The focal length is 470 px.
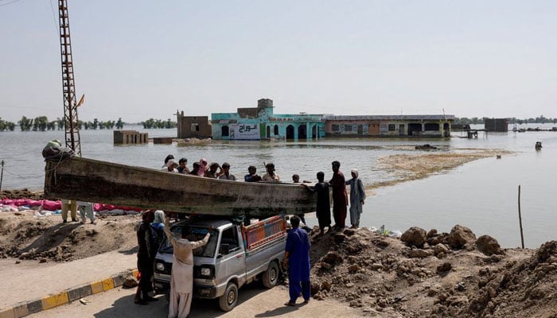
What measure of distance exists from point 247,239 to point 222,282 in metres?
0.90

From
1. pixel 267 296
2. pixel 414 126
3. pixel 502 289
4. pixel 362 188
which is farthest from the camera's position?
pixel 414 126

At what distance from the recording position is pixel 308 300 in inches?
301

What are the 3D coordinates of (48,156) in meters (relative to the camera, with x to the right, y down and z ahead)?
(-3.32, -0.04, 6.84)

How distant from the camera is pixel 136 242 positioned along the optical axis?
1098 cm

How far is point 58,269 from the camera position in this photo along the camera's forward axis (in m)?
8.95

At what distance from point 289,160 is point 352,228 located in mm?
31933

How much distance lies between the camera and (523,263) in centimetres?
677

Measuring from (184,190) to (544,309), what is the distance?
5335 mm

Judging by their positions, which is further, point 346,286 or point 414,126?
point 414,126

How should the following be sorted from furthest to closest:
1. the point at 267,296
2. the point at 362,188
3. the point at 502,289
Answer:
the point at 362,188, the point at 267,296, the point at 502,289

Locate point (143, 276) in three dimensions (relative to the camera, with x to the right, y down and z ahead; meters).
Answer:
(-2.11, 1.84, 7.43)

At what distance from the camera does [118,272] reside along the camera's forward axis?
8750mm

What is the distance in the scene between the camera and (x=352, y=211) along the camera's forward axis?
395 inches

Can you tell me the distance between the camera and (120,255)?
1001 centimetres

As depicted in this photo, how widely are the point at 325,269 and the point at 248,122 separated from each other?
65978 mm

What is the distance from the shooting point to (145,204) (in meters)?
7.60

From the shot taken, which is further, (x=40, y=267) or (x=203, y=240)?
(x=40, y=267)

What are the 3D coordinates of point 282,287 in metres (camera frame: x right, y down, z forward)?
(0.08, 2.27, 8.37)

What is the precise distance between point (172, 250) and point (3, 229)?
743 centimetres

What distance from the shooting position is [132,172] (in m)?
7.41

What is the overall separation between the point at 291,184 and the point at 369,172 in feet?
67.9

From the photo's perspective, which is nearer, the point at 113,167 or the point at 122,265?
the point at 113,167
